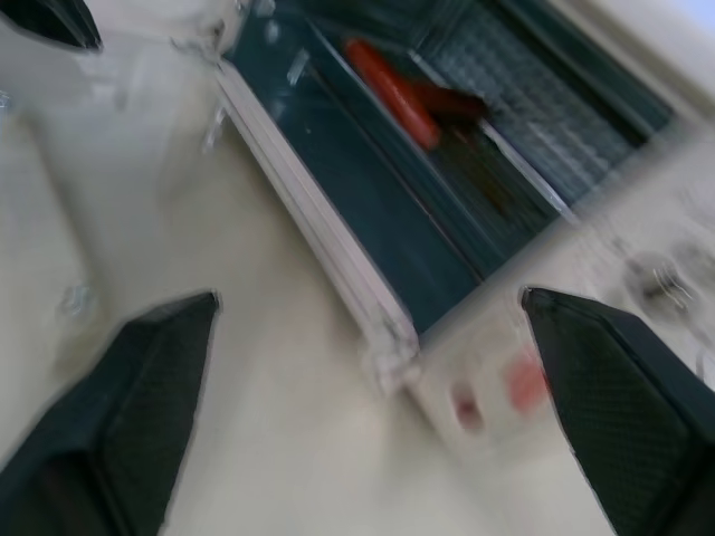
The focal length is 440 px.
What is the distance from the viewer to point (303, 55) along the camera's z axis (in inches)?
12.79

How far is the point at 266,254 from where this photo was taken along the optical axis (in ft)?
0.916

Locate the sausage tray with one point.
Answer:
[492, 169]

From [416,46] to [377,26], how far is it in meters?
0.052

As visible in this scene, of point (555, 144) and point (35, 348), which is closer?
point (35, 348)

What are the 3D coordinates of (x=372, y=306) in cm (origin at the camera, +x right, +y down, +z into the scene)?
(1.1, 2.1, 24.2)

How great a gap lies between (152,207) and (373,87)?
158 millimetres

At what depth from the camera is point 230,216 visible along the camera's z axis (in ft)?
0.950

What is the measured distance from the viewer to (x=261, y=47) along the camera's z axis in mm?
304

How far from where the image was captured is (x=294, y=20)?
30.1 centimetres

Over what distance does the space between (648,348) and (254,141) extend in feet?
0.894

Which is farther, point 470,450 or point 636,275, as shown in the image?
point 470,450

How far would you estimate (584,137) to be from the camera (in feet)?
1.052

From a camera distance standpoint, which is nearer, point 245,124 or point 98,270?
point 98,270

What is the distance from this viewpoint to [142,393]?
0.211ft

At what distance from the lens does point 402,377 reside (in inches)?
9.41

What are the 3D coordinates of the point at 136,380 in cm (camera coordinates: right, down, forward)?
(-3.1, 1.6, 6.3)

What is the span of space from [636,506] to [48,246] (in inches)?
9.80
